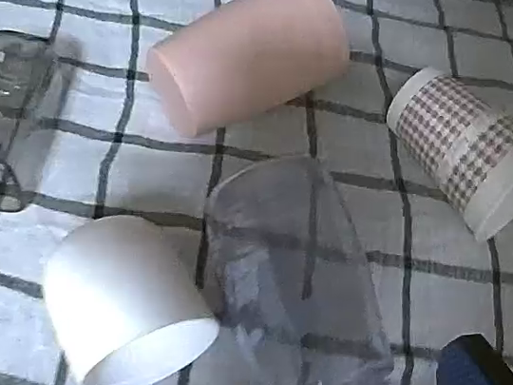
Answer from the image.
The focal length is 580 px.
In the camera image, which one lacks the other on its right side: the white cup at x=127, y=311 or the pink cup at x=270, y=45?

The pink cup.

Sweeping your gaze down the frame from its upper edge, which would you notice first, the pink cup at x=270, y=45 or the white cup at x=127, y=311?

The pink cup.

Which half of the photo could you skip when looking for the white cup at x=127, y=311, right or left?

Right.

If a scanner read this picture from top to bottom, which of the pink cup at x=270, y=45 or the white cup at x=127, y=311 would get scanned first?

The pink cup.

